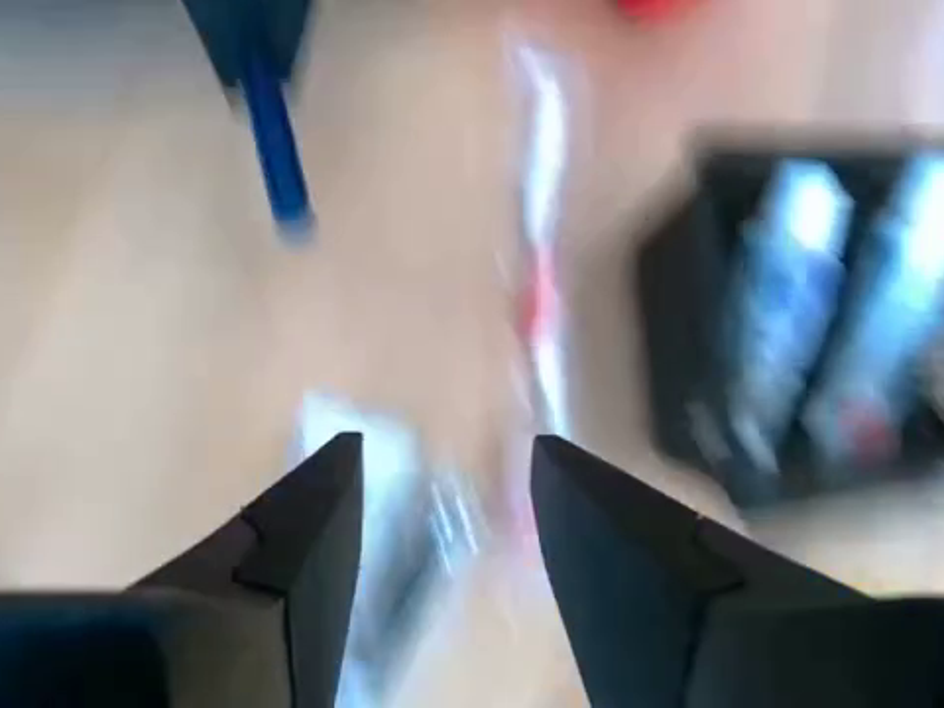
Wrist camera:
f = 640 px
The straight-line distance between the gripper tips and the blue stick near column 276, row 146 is 9.4 cm.
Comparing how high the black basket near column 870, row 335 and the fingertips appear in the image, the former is higher.
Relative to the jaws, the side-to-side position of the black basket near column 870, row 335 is 15.7 cm to the right.
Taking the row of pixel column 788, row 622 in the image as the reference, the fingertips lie above it.
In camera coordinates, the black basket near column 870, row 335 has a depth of 22.3 cm.
